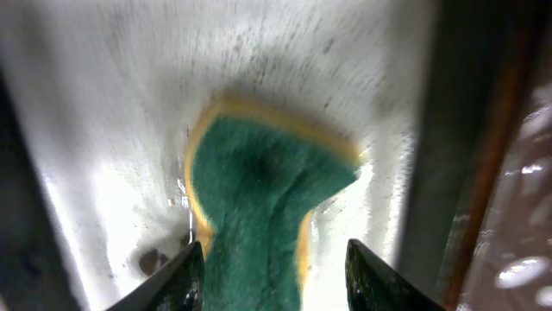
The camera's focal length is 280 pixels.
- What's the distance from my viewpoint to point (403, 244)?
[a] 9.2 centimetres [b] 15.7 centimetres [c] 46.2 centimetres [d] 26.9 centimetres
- b
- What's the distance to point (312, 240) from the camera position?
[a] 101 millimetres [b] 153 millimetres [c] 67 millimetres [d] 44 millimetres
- b
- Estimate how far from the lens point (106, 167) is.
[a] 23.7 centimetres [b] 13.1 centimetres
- b
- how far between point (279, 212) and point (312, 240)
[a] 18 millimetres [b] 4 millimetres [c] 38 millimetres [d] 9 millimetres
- c
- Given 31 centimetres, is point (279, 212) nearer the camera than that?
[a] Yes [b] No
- a
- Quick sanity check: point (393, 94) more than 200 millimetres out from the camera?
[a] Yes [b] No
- b
